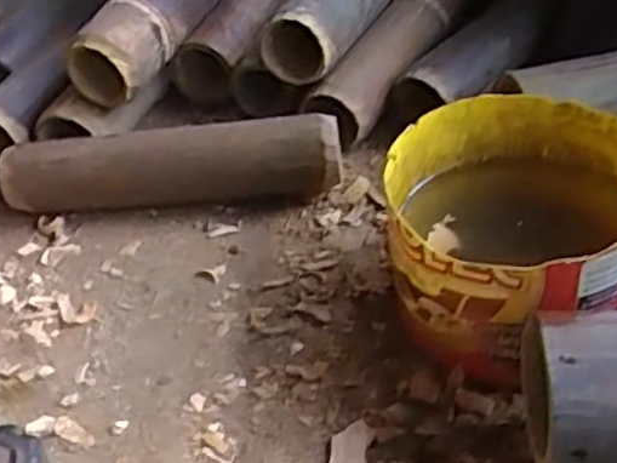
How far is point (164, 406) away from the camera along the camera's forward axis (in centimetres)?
46.7

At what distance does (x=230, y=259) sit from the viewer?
0.555 meters

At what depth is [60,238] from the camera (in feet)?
1.921

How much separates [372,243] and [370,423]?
0.462ft

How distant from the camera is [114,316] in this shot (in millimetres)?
527

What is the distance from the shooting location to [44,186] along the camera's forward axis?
0.589 meters

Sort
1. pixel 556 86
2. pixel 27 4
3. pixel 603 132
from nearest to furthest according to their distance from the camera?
pixel 603 132
pixel 556 86
pixel 27 4

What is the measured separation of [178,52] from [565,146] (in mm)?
317

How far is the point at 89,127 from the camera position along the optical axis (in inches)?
24.23

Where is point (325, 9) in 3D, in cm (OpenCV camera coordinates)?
(1.2, -15.7, 58.8)

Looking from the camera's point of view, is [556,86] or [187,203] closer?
[556,86]

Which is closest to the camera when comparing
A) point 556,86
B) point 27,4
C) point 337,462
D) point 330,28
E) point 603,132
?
point 337,462

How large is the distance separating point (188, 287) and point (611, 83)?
0.301 meters

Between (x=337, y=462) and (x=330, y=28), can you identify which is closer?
(x=337, y=462)

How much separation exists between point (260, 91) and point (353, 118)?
89 millimetres

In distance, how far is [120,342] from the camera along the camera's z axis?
20.10 inches

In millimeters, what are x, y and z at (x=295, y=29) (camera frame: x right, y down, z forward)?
(-9, -142, 584)

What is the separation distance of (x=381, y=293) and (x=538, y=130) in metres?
0.135

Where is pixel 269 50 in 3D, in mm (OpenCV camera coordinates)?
(-29, -134, 612)

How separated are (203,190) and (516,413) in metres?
0.266

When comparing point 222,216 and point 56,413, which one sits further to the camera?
point 222,216

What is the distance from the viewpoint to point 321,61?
587mm

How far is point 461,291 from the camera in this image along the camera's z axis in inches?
16.26
